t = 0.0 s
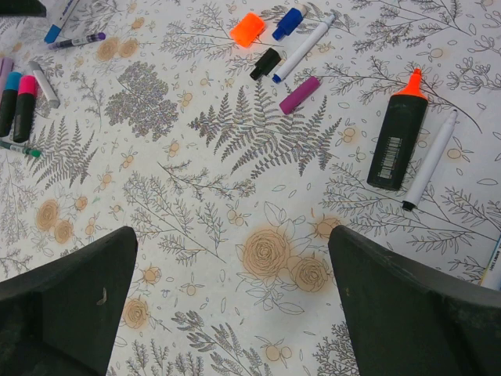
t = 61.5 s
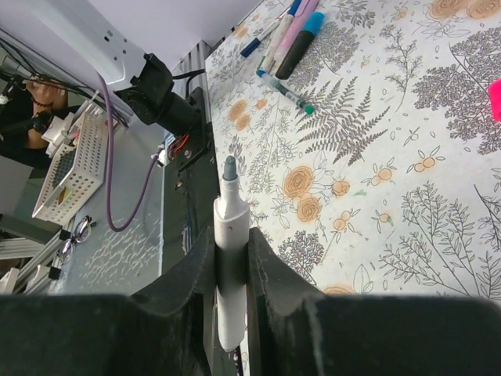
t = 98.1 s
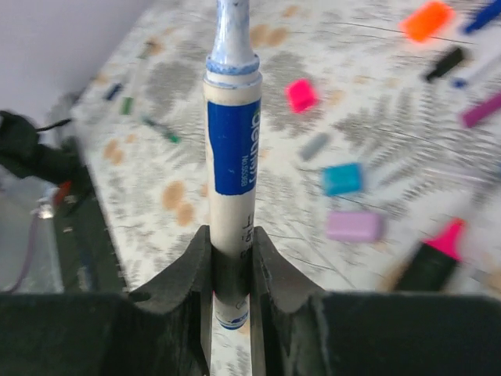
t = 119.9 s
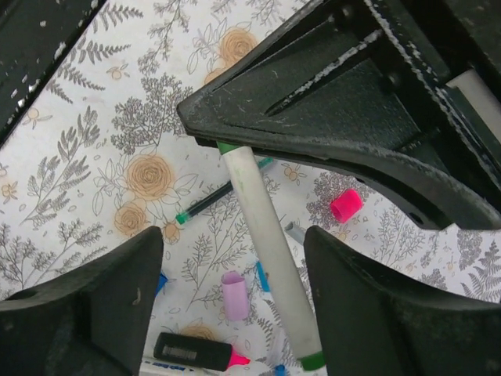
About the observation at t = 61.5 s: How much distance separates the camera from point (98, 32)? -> Roughly 446mm.
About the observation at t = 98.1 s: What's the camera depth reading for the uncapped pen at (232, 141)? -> Roughly 88mm.
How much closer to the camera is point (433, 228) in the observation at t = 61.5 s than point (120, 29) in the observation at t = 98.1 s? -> 534mm.
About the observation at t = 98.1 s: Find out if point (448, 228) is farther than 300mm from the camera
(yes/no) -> No.
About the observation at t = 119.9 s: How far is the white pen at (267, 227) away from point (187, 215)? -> Roughly 187mm.
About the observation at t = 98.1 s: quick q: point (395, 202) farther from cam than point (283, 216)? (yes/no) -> No.
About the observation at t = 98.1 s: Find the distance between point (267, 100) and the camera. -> Roughly 395mm.
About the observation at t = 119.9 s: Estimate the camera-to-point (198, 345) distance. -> Roughly 320mm.
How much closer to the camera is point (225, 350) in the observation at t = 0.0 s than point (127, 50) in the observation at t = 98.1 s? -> 418mm.
